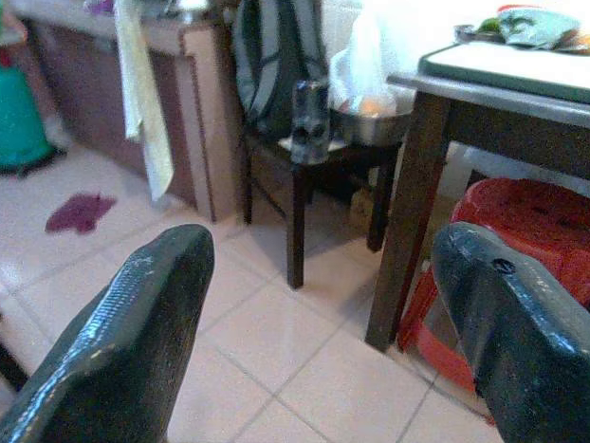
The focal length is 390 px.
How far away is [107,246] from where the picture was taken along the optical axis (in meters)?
1.222

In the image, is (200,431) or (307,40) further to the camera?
(307,40)

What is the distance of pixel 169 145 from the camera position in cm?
130.4

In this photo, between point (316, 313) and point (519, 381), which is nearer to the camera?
point (519, 381)

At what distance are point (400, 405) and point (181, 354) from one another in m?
0.902

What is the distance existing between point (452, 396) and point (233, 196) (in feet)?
2.933

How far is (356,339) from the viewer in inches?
38.69

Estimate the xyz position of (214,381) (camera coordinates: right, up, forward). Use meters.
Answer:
(-0.185, -0.370, 0.885)

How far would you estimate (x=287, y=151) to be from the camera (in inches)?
38.69

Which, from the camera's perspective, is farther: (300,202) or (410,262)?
(300,202)

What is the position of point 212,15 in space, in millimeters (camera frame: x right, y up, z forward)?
(-239, 592, 1108)

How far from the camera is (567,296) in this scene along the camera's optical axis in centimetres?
6.6

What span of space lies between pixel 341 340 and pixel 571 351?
96.9 cm

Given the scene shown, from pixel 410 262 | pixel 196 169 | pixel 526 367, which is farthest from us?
pixel 196 169

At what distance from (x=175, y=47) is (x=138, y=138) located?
1.102 feet

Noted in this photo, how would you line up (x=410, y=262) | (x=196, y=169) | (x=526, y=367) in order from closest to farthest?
(x=526, y=367) < (x=410, y=262) < (x=196, y=169)

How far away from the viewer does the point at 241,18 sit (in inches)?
40.76

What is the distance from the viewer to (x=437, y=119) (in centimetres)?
60.3

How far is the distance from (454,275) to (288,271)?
3.311 feet

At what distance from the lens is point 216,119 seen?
1194mm

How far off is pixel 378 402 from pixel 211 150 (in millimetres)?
858

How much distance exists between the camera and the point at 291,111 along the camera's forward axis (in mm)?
1063

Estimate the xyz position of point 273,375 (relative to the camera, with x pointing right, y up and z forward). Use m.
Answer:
(-0.050, -0.362, 0.902)
